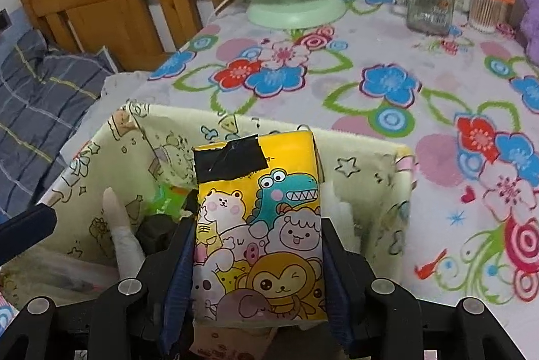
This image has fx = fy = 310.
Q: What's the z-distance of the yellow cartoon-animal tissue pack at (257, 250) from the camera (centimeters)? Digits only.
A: 10.1
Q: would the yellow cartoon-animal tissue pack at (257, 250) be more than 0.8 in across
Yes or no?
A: yes
